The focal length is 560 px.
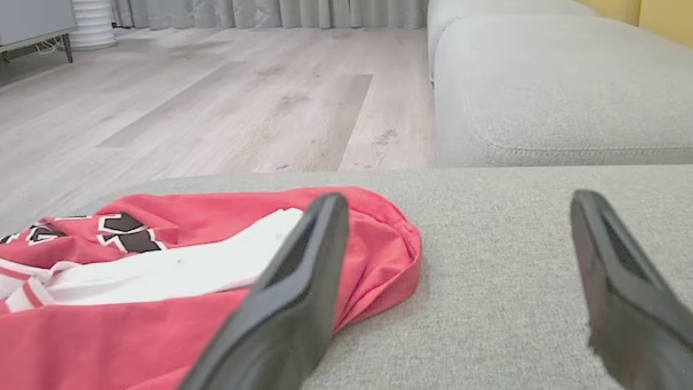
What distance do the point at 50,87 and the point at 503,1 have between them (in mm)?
1888

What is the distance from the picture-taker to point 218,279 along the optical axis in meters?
0.297

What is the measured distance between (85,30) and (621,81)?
3.095m

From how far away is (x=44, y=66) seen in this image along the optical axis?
293.4 cm

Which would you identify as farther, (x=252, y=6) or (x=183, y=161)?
(x=252, y=6)

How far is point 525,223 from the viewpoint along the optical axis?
0.372 m

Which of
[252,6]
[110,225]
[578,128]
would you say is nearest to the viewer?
[110,225]

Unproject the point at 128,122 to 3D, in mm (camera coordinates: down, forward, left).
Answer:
(-240, 2014, 708)

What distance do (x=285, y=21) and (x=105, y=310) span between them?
3.781 m

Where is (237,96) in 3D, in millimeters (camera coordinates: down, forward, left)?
(-377, 2251, 405)

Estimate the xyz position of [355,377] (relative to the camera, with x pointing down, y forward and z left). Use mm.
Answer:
(85, 267, -5)

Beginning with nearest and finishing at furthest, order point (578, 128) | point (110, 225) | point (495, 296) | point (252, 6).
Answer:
point (495, 296) → point (110, 225) → point (578, 128) → point (252, 6)

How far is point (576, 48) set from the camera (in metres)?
0.992

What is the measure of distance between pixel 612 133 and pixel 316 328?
2.160 feet

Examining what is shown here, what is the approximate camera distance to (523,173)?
0.480 metres

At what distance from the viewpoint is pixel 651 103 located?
0.687m

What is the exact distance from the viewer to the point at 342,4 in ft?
12.318

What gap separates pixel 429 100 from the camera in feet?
6.775

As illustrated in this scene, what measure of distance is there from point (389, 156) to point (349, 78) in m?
0.966

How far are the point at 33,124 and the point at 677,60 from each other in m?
1.995

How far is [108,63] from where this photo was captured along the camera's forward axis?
295.0cm

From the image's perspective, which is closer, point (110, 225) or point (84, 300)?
point (84, 300)

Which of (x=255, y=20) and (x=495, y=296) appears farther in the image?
(x=255, y=20)
